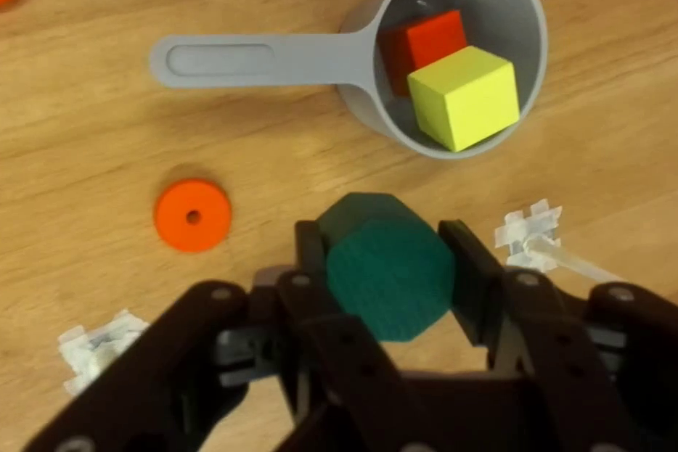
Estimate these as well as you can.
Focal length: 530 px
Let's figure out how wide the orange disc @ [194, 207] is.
approx. 3.7 cm
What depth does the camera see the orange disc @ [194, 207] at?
approx. 25.6 cm
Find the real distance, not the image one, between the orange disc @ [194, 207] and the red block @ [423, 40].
approx. 13.2 cm
